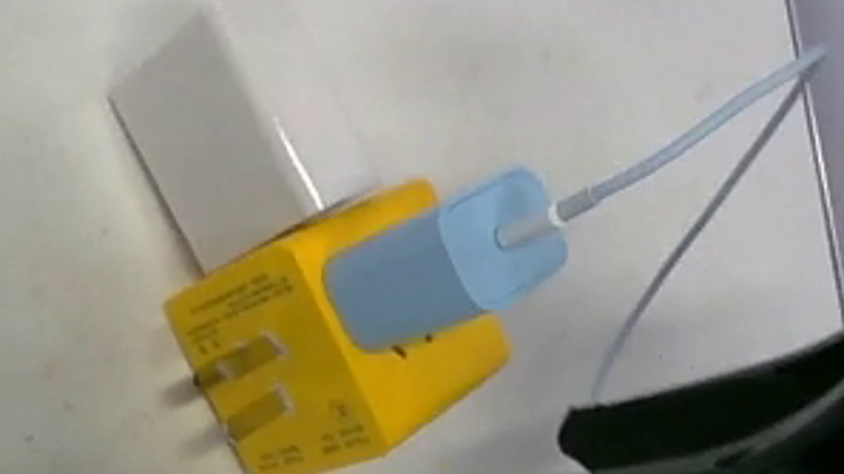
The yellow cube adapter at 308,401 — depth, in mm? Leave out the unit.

289

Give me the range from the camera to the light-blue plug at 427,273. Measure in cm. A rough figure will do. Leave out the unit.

26

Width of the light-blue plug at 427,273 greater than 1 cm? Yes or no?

yes

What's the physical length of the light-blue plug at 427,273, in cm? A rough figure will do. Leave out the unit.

5

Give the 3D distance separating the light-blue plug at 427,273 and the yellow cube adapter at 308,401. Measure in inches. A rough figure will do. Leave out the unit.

2

